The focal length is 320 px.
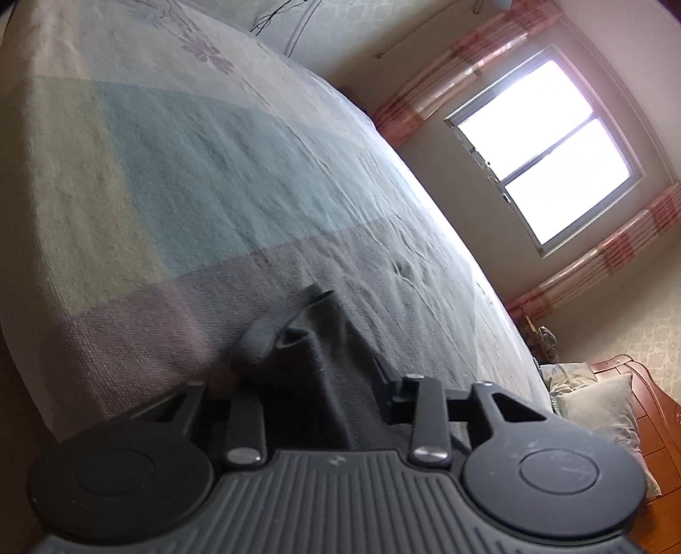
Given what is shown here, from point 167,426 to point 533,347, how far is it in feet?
7.63

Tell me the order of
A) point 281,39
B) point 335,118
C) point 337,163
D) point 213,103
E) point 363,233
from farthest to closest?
point 281,39, point 335,118, point 337,163, point 363,233, point 213,103

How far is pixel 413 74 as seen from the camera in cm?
208.5

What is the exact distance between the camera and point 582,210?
2087 mm

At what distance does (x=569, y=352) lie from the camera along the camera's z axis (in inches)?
79.85

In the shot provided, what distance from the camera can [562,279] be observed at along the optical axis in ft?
6.91

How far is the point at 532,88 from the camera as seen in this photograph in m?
1.95

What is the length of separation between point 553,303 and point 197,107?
108.02 inches

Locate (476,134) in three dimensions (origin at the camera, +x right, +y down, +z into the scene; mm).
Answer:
(1189, -1304, 2292)

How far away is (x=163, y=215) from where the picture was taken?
0.12 m

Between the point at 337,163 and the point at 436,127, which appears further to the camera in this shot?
the point at 436,127

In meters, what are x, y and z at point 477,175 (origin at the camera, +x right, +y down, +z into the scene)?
(1.137, -0.908, 2.281)

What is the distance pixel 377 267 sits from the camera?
267mm

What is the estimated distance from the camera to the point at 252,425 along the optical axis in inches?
2.87

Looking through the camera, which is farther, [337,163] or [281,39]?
[281,39]

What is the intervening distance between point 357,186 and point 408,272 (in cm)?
12.3

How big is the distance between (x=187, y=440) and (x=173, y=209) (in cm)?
10.2

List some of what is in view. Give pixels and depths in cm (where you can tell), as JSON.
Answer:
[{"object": "window", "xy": [541, 170]}, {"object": "hemmed cuff", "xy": [272, 328], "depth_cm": 12.5}]
